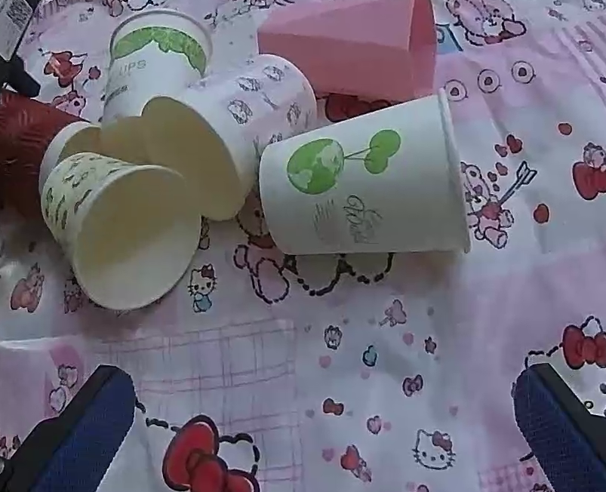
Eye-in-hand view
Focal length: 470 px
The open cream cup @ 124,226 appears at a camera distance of 0.198 meters.
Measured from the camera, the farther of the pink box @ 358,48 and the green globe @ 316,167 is the pink box.
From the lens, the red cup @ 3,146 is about 0.228 meters away.
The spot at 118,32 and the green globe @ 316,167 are 0.181 meters apart.
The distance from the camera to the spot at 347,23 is 0.225 meters.
